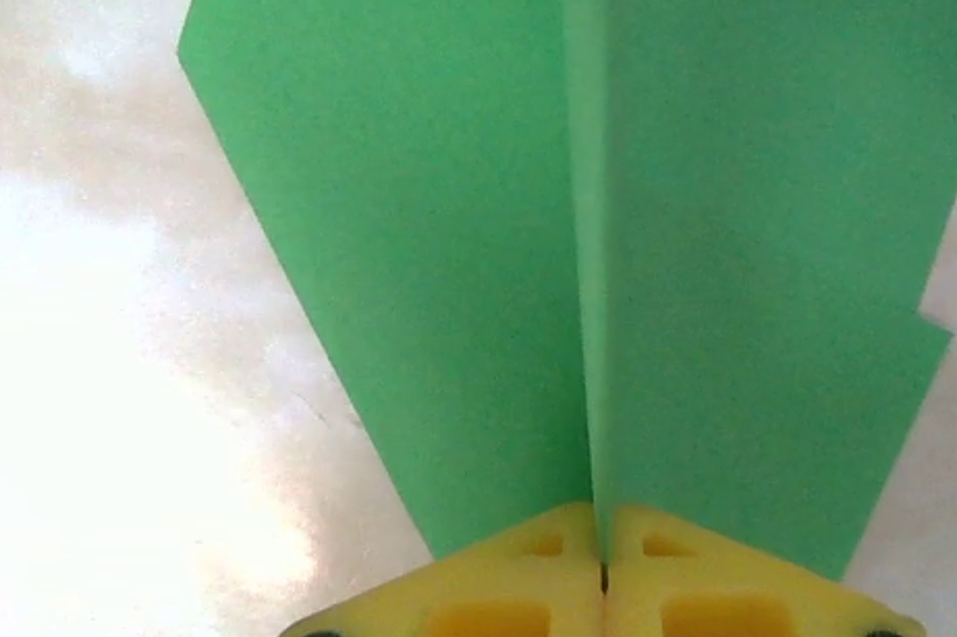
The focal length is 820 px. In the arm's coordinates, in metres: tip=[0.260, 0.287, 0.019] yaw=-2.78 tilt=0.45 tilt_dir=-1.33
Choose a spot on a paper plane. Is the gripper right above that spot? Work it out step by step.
Paper plane: at (719, 148)
Going straight down, the gripper lands at: (593, 515)
Offset right in the picture ~ 0.015 m
Offset up in the picture ~ 0.047 m
Picture right, in the arm's axes = (cos(yaw), sin(yaw)) = (cos(-2.78), sin(-2.78)) = (-0.935, -0.354)
Picture up, in the arm's axes = (-sin(yaw), cos(yaw)) = (0.354, -0.935)
Move = offset right * picture right + offset up * picture up = 0.015 * (-0.935, -0.354) + 0.047 * (0.354, -0.935) = (0.003, -0.049) m
New position = tip + move = (0.260, 0.287) + (0.003, -0.049) = (0.263, 0.238) m
Length of the move = sqrt(0.003**2 + (-0.049)**2) = 0.049 m
Lined up (within 0.02 m)? 0.049 >= 0.02, so no
